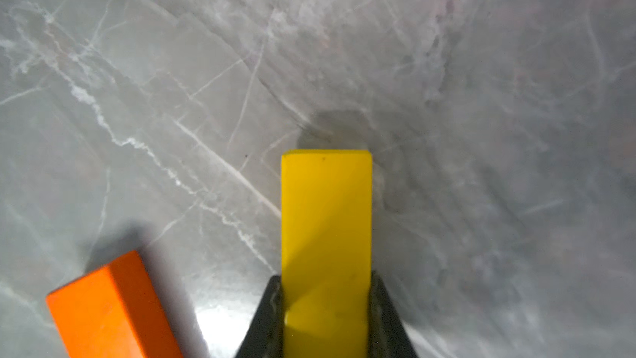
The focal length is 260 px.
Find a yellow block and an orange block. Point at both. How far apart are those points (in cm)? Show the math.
Yellow block: pixel (325, 177), depth ≈ 8.1 cm
Orange block: pixel (107, 312), depth ≈ 9.6 cm
Offset in the image plane ≈ 9.5 cm
Depth offset = 9.6 − 8.1 = 1.5 cm
Distance = √(offset in the image plane² + depth offset²) = √(9.5² + 1.5²) = 9.6 cm
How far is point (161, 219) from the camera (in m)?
0.108
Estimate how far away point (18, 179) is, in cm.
11.3
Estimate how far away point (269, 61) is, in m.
0.104
